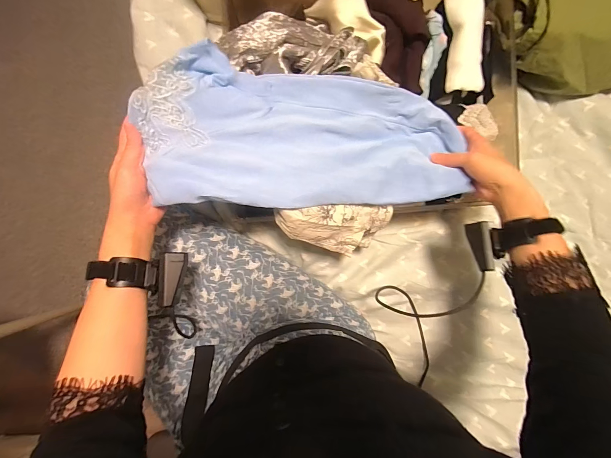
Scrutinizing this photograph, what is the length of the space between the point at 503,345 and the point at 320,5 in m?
0.697

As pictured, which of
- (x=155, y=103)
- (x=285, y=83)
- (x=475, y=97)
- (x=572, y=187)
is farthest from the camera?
(x=572, y=187)

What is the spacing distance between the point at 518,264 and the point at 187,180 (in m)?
0.416

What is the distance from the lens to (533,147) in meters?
0.592

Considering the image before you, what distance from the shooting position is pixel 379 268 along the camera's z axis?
579 mm

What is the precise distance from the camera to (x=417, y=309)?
0.592 m

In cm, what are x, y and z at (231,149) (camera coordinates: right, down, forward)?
(-9.5, -10.3, 38.3)

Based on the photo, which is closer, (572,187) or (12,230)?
(572,187)

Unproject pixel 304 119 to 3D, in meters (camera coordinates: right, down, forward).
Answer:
(-0.001, -0.152, 0.414)

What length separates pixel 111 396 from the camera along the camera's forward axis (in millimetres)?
302

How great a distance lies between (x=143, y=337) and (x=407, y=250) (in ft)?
1.508

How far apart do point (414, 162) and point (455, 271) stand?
0.840 feet

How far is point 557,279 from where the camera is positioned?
331 mm

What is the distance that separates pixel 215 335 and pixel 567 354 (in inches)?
19.94

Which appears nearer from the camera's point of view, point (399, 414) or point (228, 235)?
point (399, 414)

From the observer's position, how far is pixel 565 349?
0.987ft

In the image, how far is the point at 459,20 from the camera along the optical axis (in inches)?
18.53

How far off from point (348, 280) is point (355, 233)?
0.161 m

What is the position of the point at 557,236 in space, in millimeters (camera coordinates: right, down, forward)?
(301, 9, 357)

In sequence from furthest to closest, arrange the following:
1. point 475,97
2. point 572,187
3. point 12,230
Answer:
point 12,230, point 572,187, point 475,97

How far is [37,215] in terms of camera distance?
1.281 metres

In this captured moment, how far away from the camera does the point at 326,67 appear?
437mm

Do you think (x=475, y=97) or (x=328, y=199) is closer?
(x=328, y=199)
